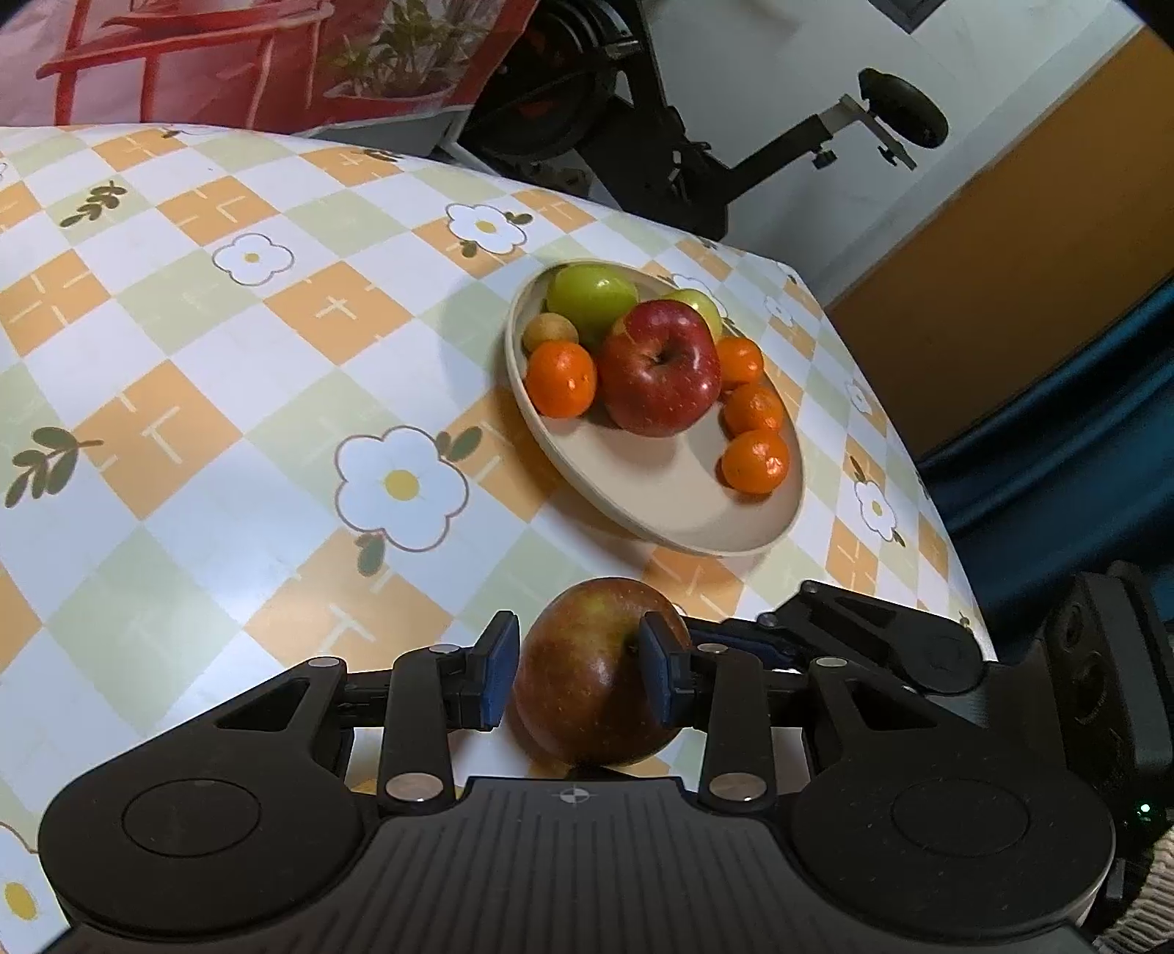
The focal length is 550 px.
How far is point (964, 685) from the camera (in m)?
0.157
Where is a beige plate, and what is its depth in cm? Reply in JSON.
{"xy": [658, 488], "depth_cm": 27.8}
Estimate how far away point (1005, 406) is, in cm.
69.8
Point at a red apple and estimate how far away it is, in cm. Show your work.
Pixel: (658, 359)
Opposite edges: (637, 304), (676, 433)
Span in pixels = sqrt((676 - 637)^2 + (433 - 304)^2) = 135 px
Real span: about 6.3 cm
Depth = focal length * real span / span in pixels = 550 * 6.3 / 135 = 25.7 cm
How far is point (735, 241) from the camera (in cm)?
132.5
